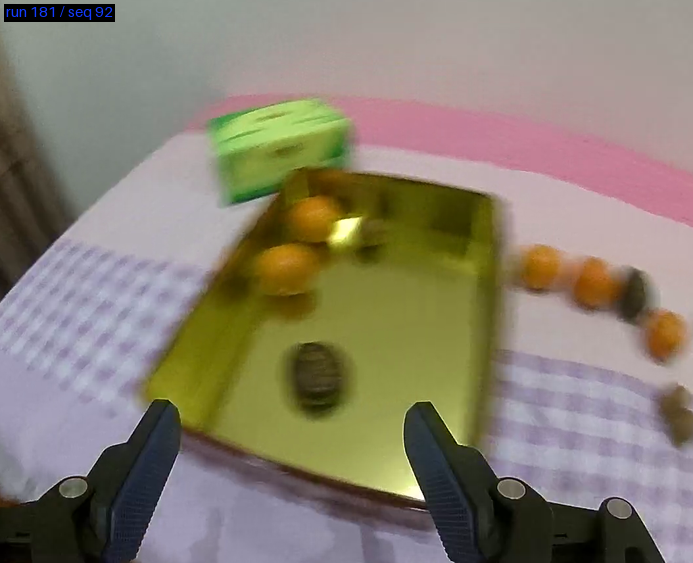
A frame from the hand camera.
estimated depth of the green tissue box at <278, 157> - 37 cm.
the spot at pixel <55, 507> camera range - 5 cm.
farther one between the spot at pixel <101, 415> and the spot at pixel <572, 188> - The spot at pixel <572, 188>.
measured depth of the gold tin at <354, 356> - 26 cm.
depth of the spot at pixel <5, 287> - 84 cm.
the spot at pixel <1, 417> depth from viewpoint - 21 cm.
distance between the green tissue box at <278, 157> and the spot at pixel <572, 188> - 32 cm.
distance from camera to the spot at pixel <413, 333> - 27 cm.
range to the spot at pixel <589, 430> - 21 cm.
